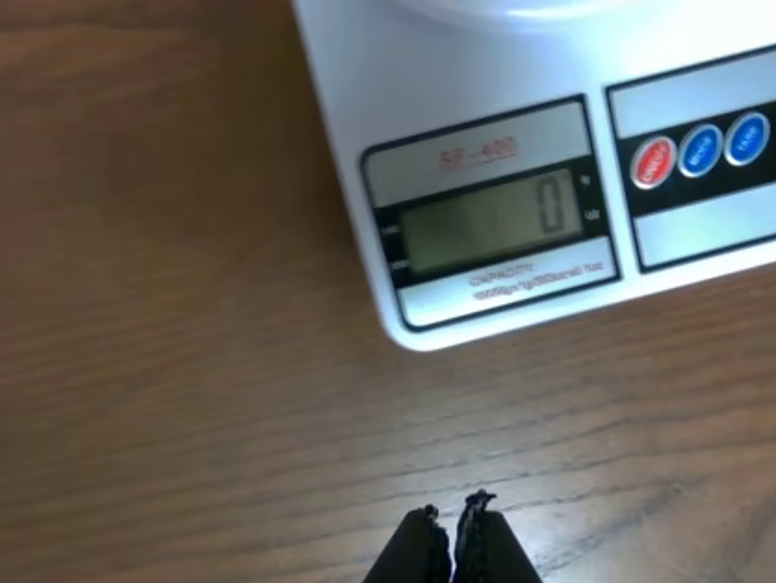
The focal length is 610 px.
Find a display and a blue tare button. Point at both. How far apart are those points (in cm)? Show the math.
Display: pixel (513, 216), depth: about 17.8 cm
Blue tare button: pixel (752, 129), depth: about 17.7 cm
Difference across the image: about 7.5 cm
Depth difference = 17.8 - 17.7 = 0.1 cm
Straight-line distance = sqrt(difference across the image^2 + depth difference^2) = sqrt(7.5^2 + 0.1^2) = 7.5 cm
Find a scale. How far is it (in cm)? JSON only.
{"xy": [594, 147], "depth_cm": 17.5}
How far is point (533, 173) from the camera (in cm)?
17.6
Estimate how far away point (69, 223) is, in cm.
19.2
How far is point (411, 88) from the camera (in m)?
0.170
